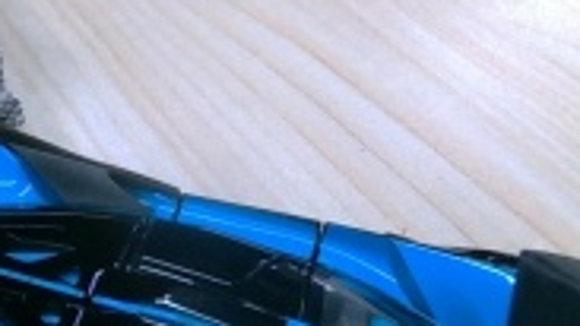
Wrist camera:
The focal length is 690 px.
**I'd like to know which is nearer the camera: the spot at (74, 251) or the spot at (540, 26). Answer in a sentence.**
When the spot at (74, 251) and the spot at (540, 26) are compared by distance to the camera, the closer is the spot at (74, 251).

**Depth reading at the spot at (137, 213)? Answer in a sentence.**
The camera depth at the spot at (137, 213) is 0.108 m.

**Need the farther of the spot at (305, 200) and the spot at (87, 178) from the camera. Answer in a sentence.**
Of the spot at (305, 200) and the spot at (87, 178), the more remote from the camera is the spot at (305, 200).

